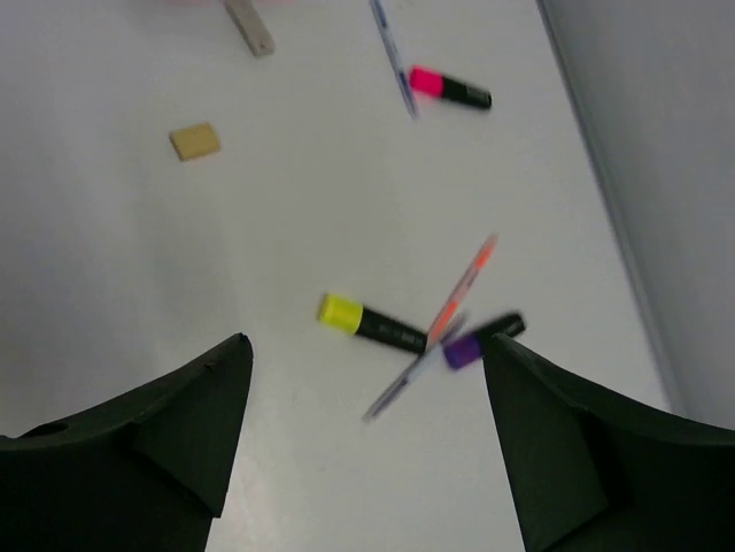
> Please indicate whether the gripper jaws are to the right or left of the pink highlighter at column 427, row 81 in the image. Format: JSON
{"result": "left"}
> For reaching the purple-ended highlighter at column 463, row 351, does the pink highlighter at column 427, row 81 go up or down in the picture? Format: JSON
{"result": "down"}
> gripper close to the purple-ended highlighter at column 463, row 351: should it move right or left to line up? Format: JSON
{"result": "right"}
